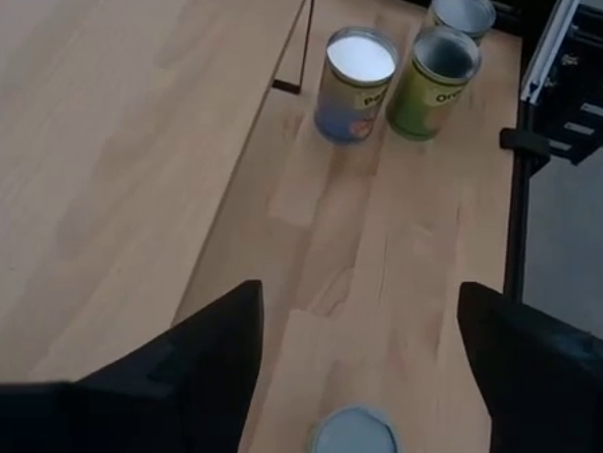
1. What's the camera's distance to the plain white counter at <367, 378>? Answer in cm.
No plain white counter visible
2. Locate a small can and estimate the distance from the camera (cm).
<353, 442>, 31.1 cm
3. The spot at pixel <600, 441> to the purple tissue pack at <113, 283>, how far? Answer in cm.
Purple tissue pack not visible
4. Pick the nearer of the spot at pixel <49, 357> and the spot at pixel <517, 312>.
The spot at pixel <517, 312>
